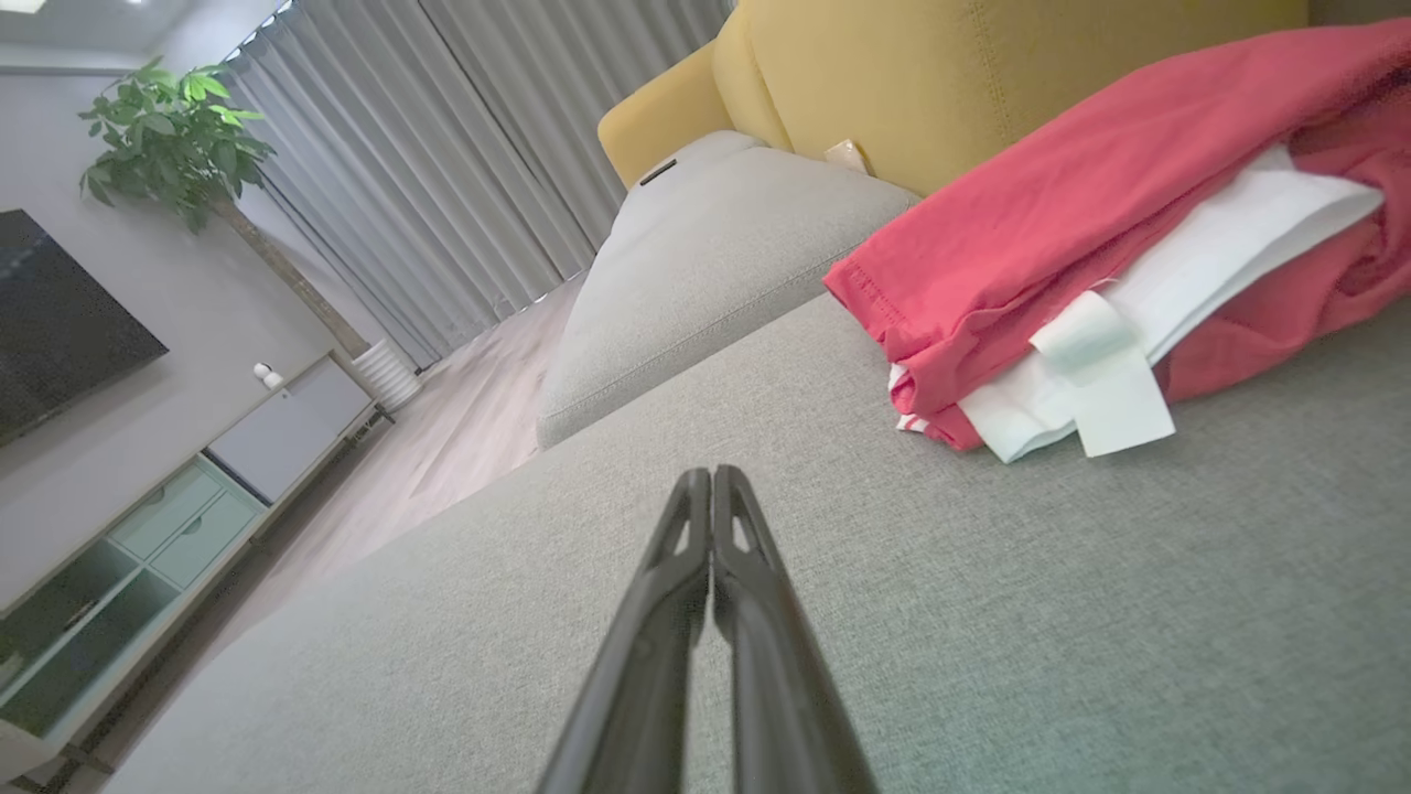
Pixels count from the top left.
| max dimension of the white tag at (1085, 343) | 51 mm |
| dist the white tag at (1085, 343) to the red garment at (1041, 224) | 64 mm |
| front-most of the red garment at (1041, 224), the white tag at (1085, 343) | the white tag |
